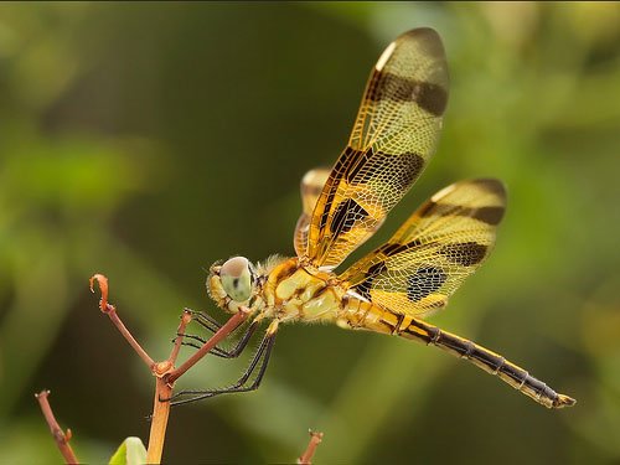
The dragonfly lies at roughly 16.3 cm from the camera.
